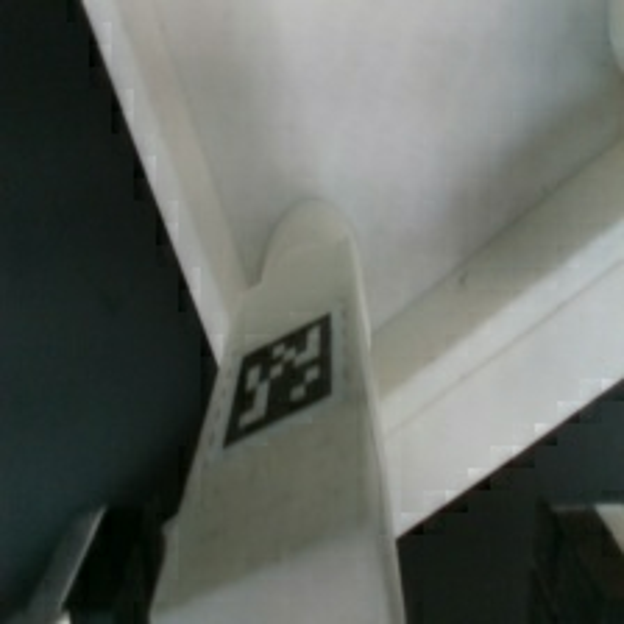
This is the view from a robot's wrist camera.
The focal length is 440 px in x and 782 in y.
camera depth of the spot at (121, 96) ... 11 cm
the spot at (561, 51) depth estimate ... 13 cm
the spot at (413, 380) camera range ... 13 cm
